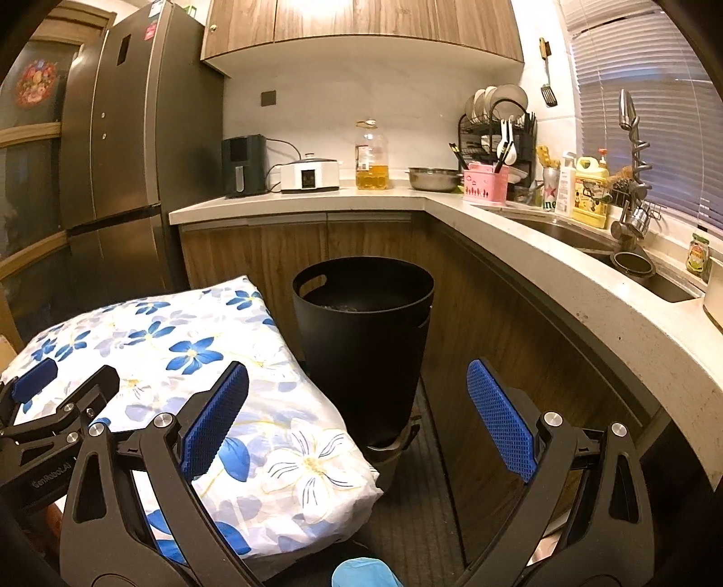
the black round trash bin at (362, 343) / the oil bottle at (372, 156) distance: 1045 mm.
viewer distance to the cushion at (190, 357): 346 mm.
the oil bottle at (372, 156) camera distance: 1153 mm.
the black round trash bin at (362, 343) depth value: 352 mm.
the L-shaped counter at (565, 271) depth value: 241 mm.
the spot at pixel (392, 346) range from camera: 365 mm.
